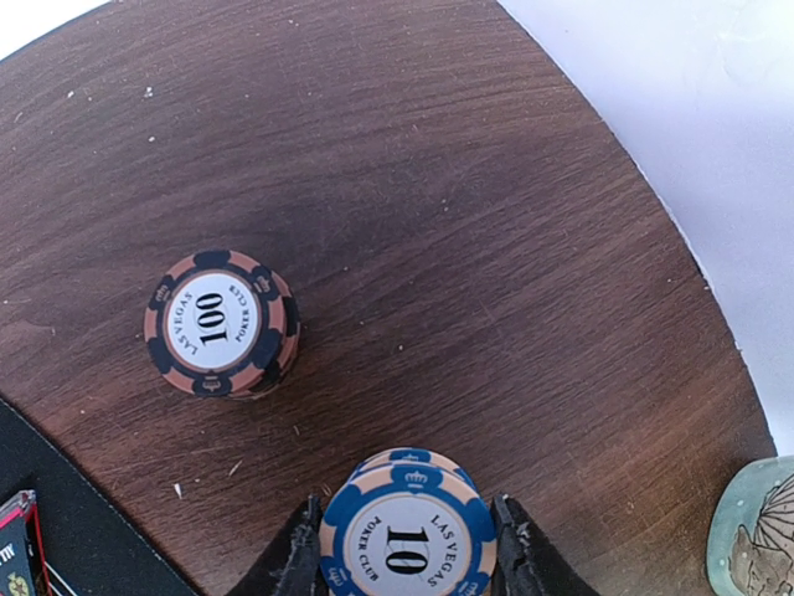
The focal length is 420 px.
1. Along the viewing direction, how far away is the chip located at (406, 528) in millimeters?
80 millimetres
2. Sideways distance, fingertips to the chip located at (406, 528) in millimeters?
left by 1 millimetre
